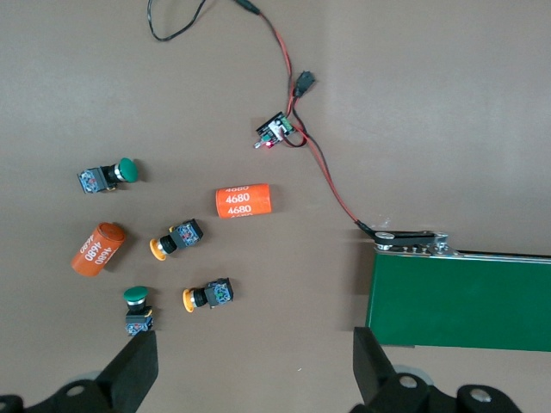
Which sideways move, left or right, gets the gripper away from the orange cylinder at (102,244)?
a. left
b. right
b.
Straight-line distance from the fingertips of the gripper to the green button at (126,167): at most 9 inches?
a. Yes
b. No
b.
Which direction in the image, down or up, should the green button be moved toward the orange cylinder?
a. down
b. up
a.
